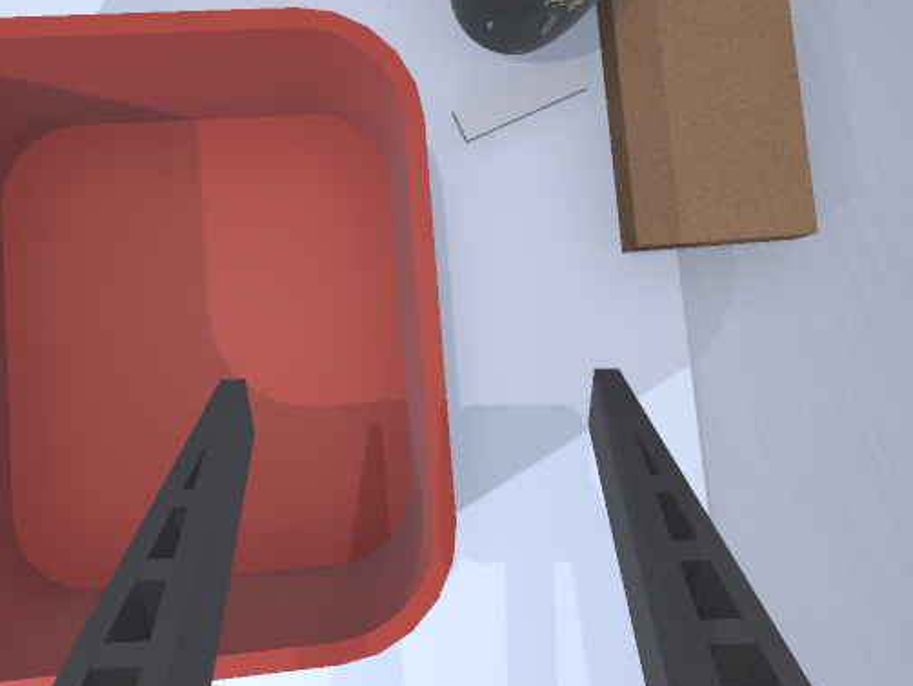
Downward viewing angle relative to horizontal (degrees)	83 deg
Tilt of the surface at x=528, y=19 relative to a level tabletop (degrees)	88 deg
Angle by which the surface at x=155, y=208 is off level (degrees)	0 deg
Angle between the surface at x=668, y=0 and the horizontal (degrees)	0 deg
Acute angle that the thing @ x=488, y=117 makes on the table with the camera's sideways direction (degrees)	25 deg
